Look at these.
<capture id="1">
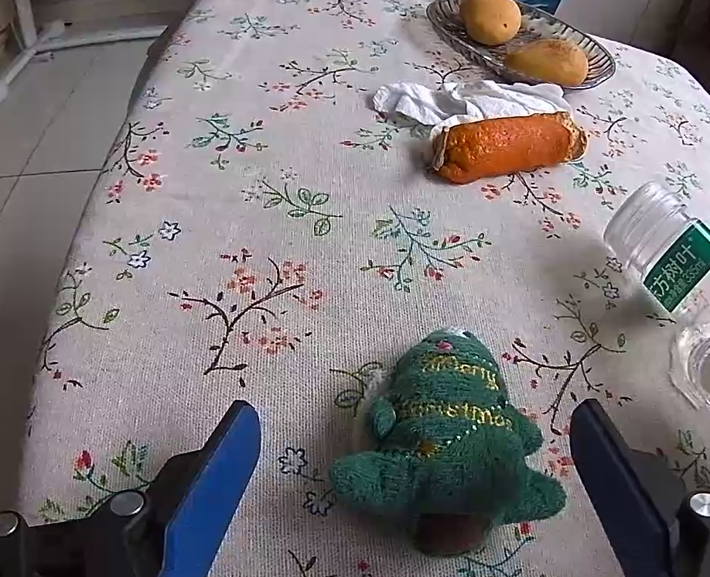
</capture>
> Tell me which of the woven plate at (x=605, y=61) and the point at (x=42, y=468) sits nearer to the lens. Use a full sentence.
Depth-wise, of the woven plate at (x=605, y=61) and the point at (x=42, y=468), the nearer is the point at (x=42, y=468).
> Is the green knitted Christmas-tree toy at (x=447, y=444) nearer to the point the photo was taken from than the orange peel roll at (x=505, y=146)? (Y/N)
Y
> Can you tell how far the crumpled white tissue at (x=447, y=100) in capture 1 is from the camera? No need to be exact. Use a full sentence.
The crumpled white tissue at (x=447, y=100) in capture 1 appears at a camera distance of 250 mm.
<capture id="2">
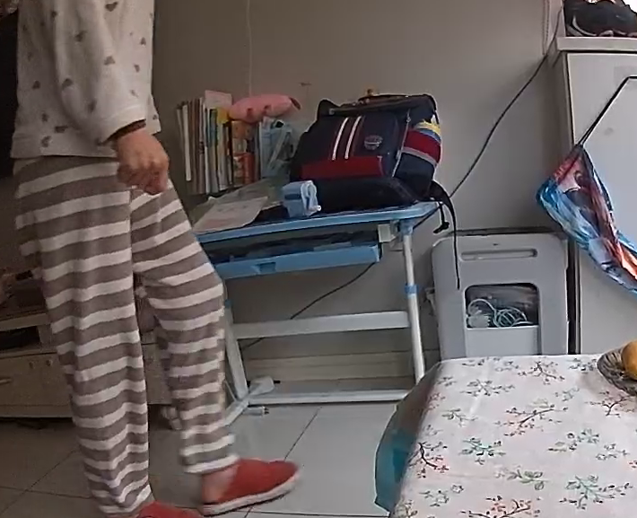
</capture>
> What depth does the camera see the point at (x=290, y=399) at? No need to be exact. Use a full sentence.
The depth of the point at (x=290, y=399) is 1683 mm.
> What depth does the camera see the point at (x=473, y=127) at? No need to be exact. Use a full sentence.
The distance between the camera and the point at (x=473, y=127) comes out to 1563 mm.
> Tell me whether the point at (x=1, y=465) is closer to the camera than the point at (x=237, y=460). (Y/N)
N
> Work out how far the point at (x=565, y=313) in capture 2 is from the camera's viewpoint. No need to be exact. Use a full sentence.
The depth of the point at (x=565, y=313) in capture 2 is 1340 mm.
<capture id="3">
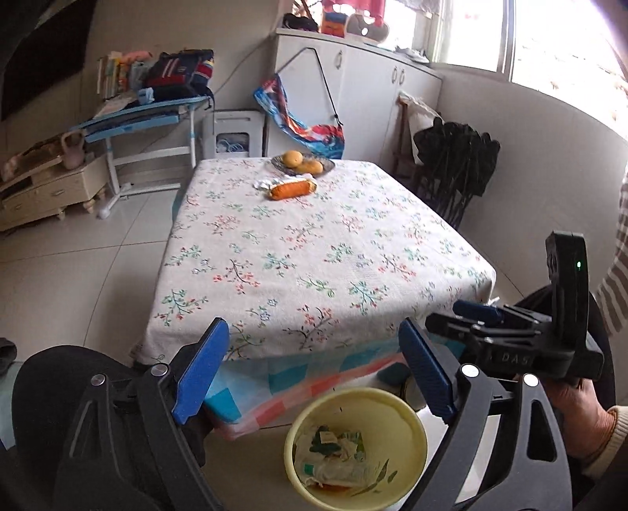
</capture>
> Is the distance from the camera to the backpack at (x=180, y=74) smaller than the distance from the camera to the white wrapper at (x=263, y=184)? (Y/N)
N
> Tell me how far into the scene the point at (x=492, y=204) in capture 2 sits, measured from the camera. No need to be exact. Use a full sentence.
The distance from the camera to the point at (x=492, y=204) in capture 2 is 1575 mm.
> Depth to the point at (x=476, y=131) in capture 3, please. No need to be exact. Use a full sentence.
Along the camera's viewing axis, the point at (x=476, y=131) in capture 3 is 850 mm out.
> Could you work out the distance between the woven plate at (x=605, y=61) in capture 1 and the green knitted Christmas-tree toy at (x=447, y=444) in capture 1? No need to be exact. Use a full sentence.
The straight-line distance between the woven plate at (x=605, y=61) in capture 1 and the green knitted Christmas-tree toy at (x=447, y=444) in capture 1 is 339 mm.
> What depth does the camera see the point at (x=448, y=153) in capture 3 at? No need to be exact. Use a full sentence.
The point at (x=448, y=153) in capture 3 lies at roughly 1058 mm from the camera.
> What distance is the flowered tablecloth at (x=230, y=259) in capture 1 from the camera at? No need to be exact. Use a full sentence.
In camera coordinates, the flowered tablecloth at (x=230, y=259) in capture 1 has a depth of 177 mm.
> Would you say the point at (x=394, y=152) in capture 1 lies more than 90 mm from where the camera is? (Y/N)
Y
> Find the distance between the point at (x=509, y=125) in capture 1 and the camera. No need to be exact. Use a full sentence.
From where the picture was taken, the point at (x=509, y=125) in capture 1 is about 218 mm away.
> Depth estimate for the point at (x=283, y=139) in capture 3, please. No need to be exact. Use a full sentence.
The range from the camera to the point at (x=283, y=139) in capture 3 is 1296 mm.
